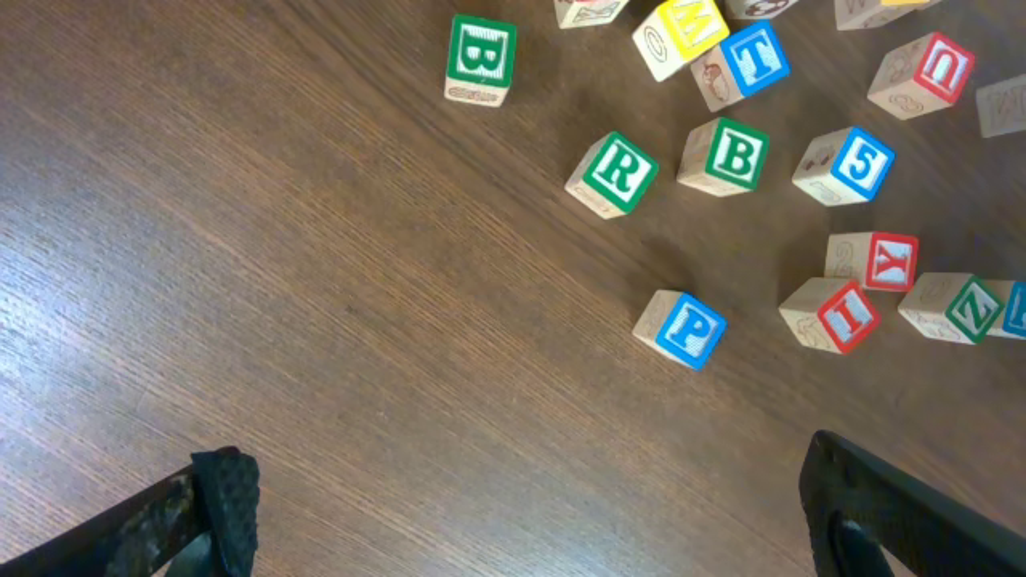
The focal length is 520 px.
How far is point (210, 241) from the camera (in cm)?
25.6
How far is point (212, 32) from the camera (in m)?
0.251
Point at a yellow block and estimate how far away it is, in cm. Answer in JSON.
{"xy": [693, 40], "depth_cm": 25.8}
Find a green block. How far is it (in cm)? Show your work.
Pixel: (483, 45)
Edge pixels: (450, 46), (514, 56)
Size in the image = √((514 - 450)² + (56 - 46)²) = 65 px
True size ≈ 3.0 cm
Depth = focal length × true size / size in the image = 520 × 3.0 / 65 = 24.0 cm
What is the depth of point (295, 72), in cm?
25.8
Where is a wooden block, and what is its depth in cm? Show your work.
Pixel: (828, 311)
Edge pixels: (805, 284), (856, 345)
Size in the image = √((856 - 805)² + (345 - 284)²) = 80 px
True size ≈ 4.2 cm
Depth = focal length × true size / size in the image = 520 × 4.2 / 80 = 27.3 cm
